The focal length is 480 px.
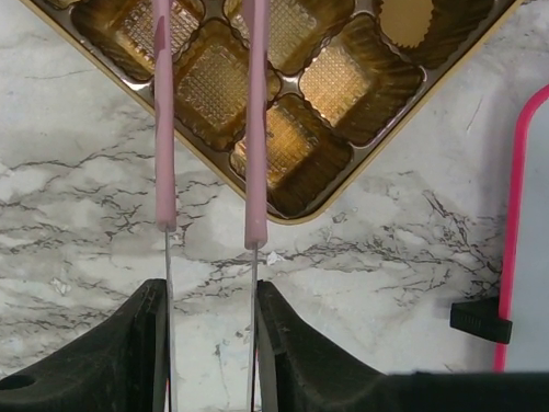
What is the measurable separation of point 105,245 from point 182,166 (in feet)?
0.205

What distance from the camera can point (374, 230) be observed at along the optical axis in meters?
0.280

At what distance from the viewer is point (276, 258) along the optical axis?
0.900 feet

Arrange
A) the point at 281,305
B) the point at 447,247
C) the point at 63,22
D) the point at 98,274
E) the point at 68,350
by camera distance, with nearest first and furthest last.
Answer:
the point at 68,350, the point at 281,305, the point at 63,22, the point at 98,274, the point at 447,247

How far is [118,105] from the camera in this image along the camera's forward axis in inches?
9.72

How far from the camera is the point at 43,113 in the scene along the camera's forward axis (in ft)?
0.793

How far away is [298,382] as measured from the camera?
70mm

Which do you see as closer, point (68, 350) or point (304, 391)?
point (304, 391)

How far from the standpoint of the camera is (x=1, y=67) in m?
0.235

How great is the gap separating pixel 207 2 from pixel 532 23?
0.569ft

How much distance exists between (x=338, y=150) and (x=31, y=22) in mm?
166

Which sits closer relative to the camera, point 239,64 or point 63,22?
point 63,22

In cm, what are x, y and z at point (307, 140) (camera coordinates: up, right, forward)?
(3.4, 1.7, 25.7)

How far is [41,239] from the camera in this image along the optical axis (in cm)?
25.3

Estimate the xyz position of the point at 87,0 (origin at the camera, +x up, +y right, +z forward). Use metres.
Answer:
(0.085, -0.078, 0.195)

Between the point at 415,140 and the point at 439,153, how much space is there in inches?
0.64

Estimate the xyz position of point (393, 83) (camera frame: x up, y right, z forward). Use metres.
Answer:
(0.058, 0.056, 0.235)

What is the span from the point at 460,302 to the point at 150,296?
219 mm

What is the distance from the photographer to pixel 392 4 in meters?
0.230

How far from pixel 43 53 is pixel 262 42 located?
14.6 centimetres

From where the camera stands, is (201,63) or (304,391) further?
(201,63)

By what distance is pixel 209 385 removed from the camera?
0.931 ft

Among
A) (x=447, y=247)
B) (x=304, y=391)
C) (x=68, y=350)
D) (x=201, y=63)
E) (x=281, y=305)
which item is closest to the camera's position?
(x=304, y=391)
